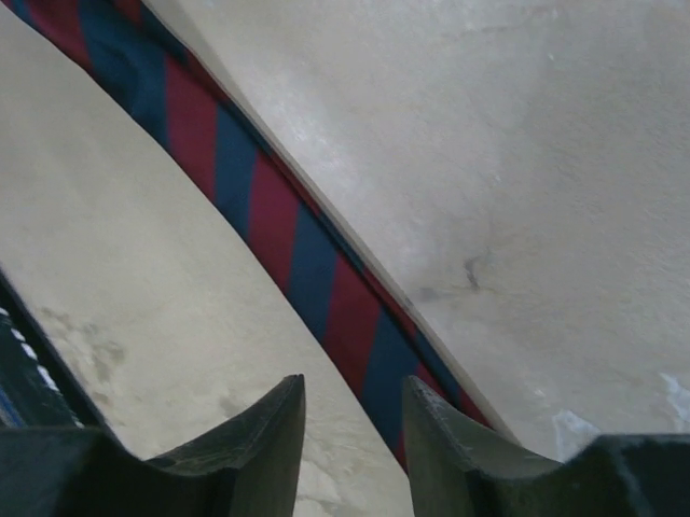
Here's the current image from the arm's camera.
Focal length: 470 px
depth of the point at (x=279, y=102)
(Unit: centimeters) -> That's 19.3 centimeters.
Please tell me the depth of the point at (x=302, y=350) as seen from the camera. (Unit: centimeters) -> 21.8 centimeters.
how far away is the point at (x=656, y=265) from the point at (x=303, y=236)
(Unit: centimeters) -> It's about 12.5 centimeters.
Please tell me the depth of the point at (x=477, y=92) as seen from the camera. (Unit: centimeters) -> I'd say 15.8 centimeters.
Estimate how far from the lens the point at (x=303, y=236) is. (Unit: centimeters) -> It's roughly 19.0 centimeters from the lens.
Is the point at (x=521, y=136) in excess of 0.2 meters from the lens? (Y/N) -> N.
